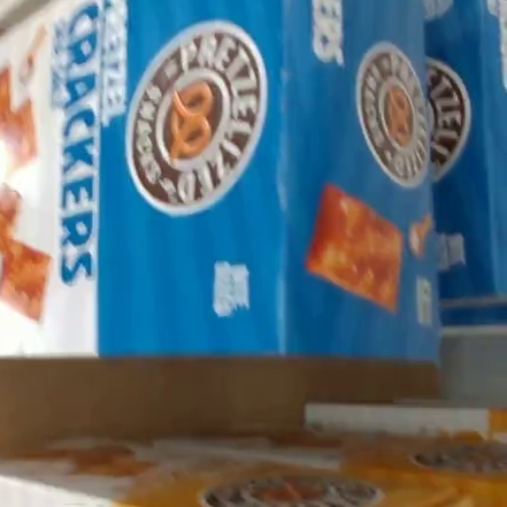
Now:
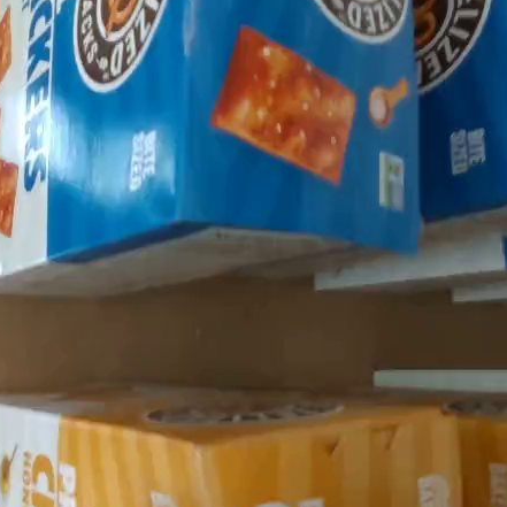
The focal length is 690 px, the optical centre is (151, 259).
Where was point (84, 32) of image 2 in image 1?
[141, 151]
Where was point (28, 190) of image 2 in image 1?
[66, 282]
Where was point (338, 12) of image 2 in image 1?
[389, 164]
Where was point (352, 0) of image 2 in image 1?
[397, 152]
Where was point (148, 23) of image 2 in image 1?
[228, 164]
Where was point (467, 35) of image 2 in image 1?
[447, 151]
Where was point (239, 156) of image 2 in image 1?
[327, 296]
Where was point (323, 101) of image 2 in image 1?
[383, 242]
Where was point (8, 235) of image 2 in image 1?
[36, 319]
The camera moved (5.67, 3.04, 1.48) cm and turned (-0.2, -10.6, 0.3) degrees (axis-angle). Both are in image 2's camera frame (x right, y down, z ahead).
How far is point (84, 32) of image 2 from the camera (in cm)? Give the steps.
Same point in image 1: (141, 151)
Lens distortion: small
Corrected for the turn = (141, 151) rotated by (0.2, 10.6, -0.3) degrees = (269, 147)
Shift in x = 269 - 84 = 185 px
Pixels from centre = 269 - 151 = 118 px
Depth = (focal length * move right - pixels from centre * move ahead) / shift = (690 * 5.67 - 118 * 1.48) / 185 = (3912.3 - 174.64) / 185 = 3737.66 / 185 = 20.2 cm
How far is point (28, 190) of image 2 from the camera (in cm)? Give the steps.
Same point in image 1: (66, 282)
Lens distortion: small
Corrected for the turn = (66, 282) rotated by (0.2, 10.6, -0.3) degrees = (194, 280)
Shift in x = 194 - 28 = 166 px
Pixels from centre = 194 - 151 = 43 px
Depth = (focal length * move right - pixels from centre * move ahead) / shift = (690 * 5.67 - 43 * 1.48) / 166 = (3912.3 - 63.64) / 166 = 3848.66 / 166 = 23.2 cm
